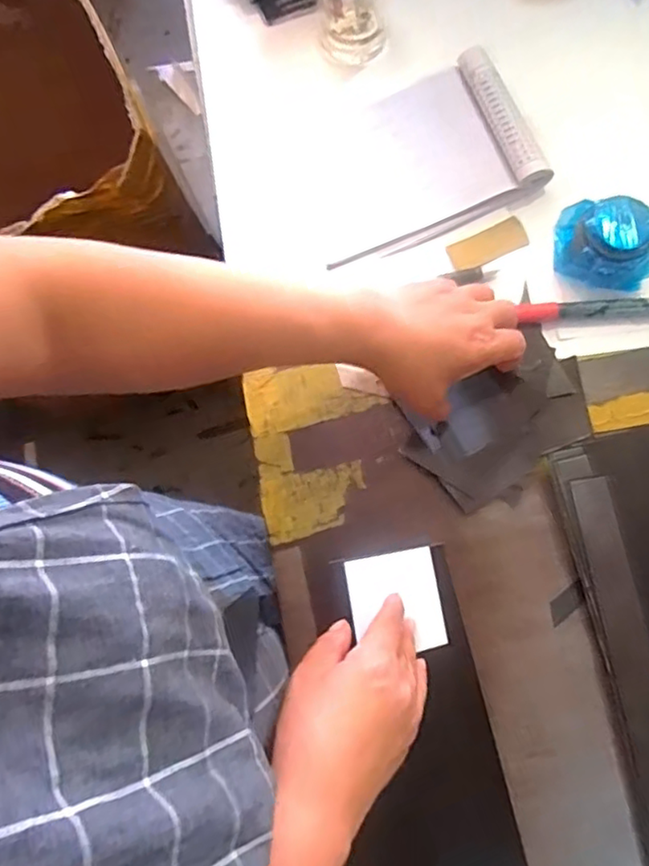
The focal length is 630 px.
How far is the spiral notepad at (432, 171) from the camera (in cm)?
56.4
